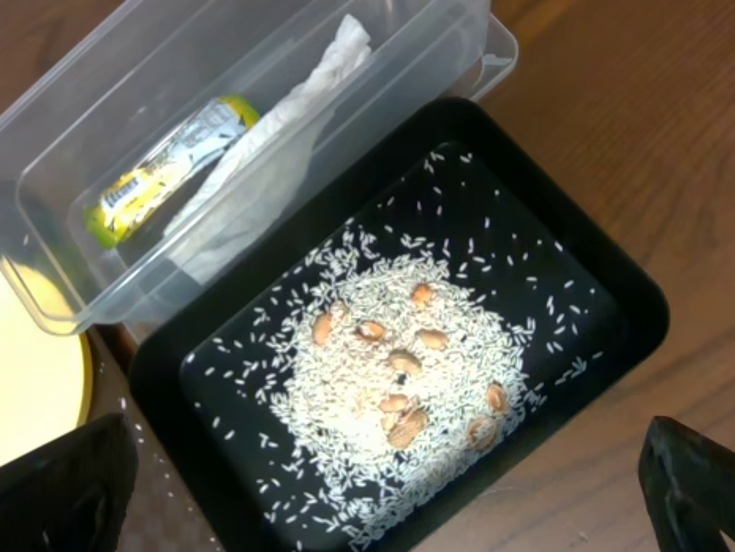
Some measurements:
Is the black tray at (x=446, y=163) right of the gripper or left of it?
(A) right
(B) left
A
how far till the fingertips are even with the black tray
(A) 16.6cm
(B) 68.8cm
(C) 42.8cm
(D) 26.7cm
D
